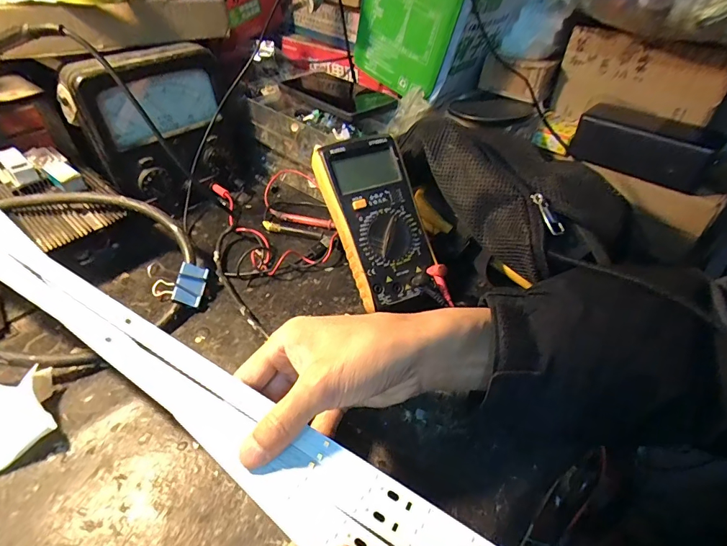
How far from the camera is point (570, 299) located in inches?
10.63

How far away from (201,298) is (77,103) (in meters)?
0.249

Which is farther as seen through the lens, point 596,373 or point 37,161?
point 37,161

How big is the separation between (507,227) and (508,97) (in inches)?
9.95

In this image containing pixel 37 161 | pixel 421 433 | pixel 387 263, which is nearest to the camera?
pixel 421 433

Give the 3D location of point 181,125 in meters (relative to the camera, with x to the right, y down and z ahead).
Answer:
(-0.225, -0.182, 0.504)

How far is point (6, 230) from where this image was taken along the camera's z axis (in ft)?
1.316

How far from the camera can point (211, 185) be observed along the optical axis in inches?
21.76

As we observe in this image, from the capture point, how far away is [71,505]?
27.0 cm

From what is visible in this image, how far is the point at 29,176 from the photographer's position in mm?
458

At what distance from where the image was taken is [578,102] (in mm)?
485

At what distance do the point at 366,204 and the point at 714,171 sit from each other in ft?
1.114

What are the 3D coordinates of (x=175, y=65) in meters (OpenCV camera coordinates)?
(-0.215, -0.238, 0.467)

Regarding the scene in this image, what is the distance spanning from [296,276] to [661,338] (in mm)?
320

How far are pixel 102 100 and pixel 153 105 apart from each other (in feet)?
0.182

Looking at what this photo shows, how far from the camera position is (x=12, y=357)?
32.8cm

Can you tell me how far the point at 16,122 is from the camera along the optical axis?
0.495 metres

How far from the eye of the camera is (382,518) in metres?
0.227

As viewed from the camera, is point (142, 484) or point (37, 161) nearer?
point (142, 484)

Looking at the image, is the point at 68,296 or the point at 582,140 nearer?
the point at 68,296

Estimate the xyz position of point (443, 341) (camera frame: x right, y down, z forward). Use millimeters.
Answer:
(49, 43, 253)

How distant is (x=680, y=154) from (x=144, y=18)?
0.599 meters

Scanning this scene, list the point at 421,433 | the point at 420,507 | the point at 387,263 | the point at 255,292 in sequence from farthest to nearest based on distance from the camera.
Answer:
the point at 255,292 > the point at 387,263 > the point at 421,433 > the point at 420,507
